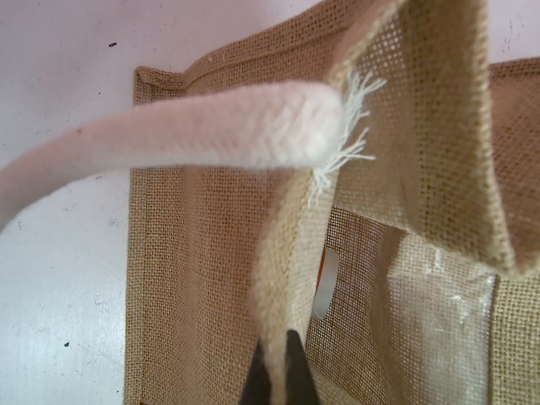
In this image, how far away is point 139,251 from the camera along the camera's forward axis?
0.225 m

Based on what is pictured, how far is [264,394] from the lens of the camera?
7.2 centimetres

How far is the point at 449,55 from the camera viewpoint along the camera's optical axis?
6.6 centimetres

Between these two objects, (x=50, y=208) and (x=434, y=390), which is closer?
(x=434, y=390)

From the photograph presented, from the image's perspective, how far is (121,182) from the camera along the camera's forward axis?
8.62 inches

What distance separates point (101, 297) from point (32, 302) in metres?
0.040

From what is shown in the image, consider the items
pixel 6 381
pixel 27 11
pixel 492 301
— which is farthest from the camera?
pixel 6 381

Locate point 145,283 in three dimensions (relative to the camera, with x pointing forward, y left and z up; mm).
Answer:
(227, 91, -55)

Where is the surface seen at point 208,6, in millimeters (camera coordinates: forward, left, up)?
(228, 49, 146)

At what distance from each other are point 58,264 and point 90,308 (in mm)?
37

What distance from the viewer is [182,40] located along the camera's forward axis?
223mm

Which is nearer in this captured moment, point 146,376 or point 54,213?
point 54,213

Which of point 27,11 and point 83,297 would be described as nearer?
point 27,11

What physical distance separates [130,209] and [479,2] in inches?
8.77

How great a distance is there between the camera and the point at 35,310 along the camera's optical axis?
0.678 feet

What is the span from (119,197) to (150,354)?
0.109 metres

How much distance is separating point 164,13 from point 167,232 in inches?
5.94

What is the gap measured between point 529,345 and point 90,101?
0.924 feet

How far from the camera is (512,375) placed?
0.481 ft

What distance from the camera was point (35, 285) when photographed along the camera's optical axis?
0.205 m

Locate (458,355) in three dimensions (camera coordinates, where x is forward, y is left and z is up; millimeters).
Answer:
(158, -97, -73)

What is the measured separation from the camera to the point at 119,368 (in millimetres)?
236

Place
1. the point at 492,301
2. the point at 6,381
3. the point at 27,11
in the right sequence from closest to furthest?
the point at 492,301, the point at 27,11, the point at 6,381
